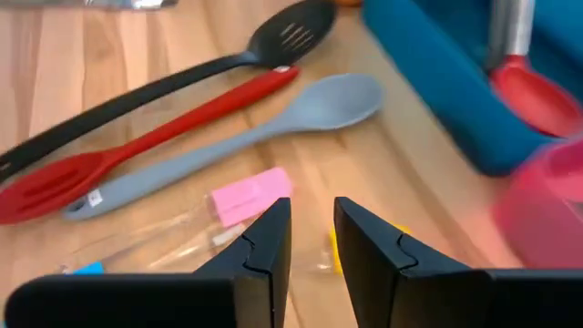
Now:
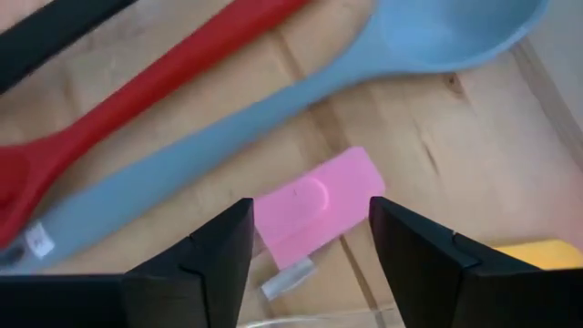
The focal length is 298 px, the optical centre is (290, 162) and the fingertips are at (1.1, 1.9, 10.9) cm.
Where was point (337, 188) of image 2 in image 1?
[264, 187]
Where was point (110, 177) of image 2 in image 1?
[142, 169]
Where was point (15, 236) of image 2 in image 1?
[81, 195]
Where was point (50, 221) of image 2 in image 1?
[103, 189]
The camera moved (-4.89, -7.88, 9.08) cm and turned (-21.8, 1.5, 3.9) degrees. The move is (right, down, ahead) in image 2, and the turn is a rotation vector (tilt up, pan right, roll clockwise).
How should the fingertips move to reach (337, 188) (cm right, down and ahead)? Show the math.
In image 1: (264, 187)
Lens distortion: small
With the camera's turn undone = (264, 187) rotated by (21.8, -1.5, -3.9) degrees = (253, 73)
Shift in y = 73 - 188 = -115 px
Pixels from centre = 73 - 162 = -89 px
Depth = (focal length * move down - pixels from centre * move ahead) / shift = (298 * (-7.88) - (-89) * 9.08) / (-115) = (-2348.24 - (-808.12)) / (-115) = -1540.12 / (-115) = 13.4 cm
Right of the camera = (x - centre x) * depth / focal length = (337 - 290) * 13.4 / 298 = 2.1 cm
Down from the camera = (y - centre y) * depth / focal length = (188 - 162) * 13.4 / 298 = 1.2 cm
From the fingertips = (right, down, depth) - fingertips = (2.1, 1.2, 13.4) - (1.1, 1.9, 10.9) = (1.0, -0.7, 2.5) cm
Would closing now pinch that exact spot? no
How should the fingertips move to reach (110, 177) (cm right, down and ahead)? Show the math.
In image 1: (142, 169)
Lens distortion: small
With the camera's turn undone = (142, 169) rotated by (21.8, -1.5, -3.9) degrees = (120, 62)
Shift in y = 62 - 177 = -115 px
Pixels from centre = 62 - 162 = -100 px
Depth = (focal length * move down - pixels from centre * move ahead) / shift = (298 * (-7.88) - (-100) * 9.08) / (-115) = (-2348.24 - (-908)) / (-115) = -1440.24 / (-115) = 12.5 cm
Right of the camera = (x - centre x) * depth / focal length = (110 - 290) * 12.5 / 298 = -7.6 cm
Down from the camera = (y - centre y) * depth / focal length = (177 - 162) * 12.5 / 298 = 0.6 cm
From the fingertips = (right, down, depth) - fingertips = (-7.6, 0.6, 12.5) - (1.1, 1.9, 10.9) = (-8.7, -1.3, 1.6) cm
Would closing now pinch that exact spot? no
